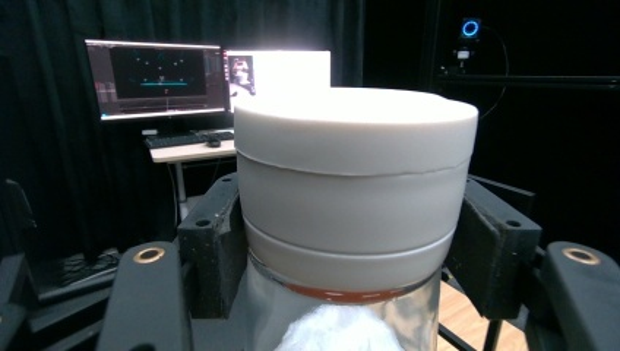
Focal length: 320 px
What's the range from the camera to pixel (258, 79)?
2.01 metres

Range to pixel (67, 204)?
1.80 metres

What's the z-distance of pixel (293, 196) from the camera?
0.06 metres

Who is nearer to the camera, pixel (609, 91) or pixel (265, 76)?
Pixel (609, 91)

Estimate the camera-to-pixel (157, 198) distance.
2.04 metres

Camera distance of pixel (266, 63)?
1.99 metres

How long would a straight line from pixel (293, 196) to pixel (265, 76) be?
2.07 metres

